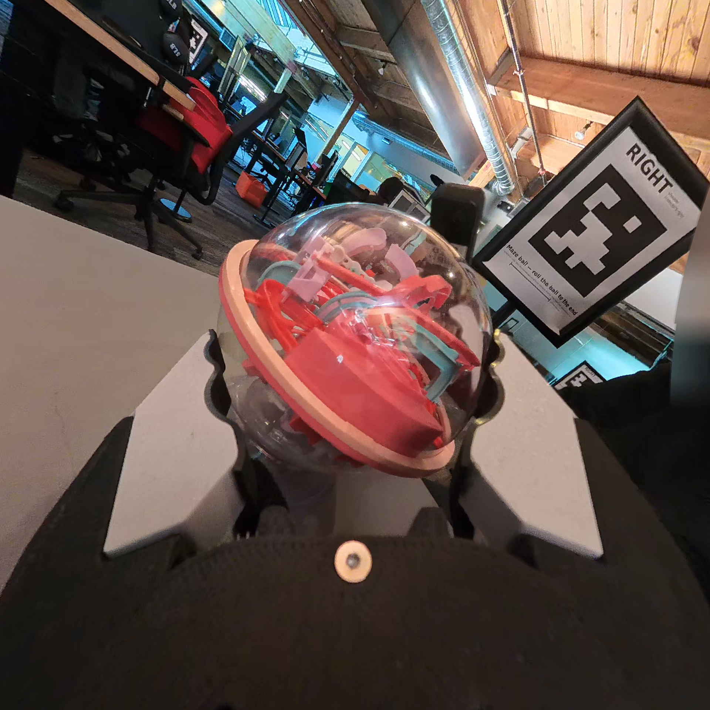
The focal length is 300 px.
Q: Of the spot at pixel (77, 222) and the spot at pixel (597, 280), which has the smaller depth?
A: The spot at pixel (597, 280) is nearer the lens.
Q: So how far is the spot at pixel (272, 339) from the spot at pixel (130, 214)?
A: I get 228.8 centimeters.
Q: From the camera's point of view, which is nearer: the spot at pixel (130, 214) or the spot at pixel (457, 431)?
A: The spot at pixel (457, 431) is closer to the camera.
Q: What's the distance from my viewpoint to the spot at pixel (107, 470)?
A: Roughly 6.8 centimeters from the viewpoint.
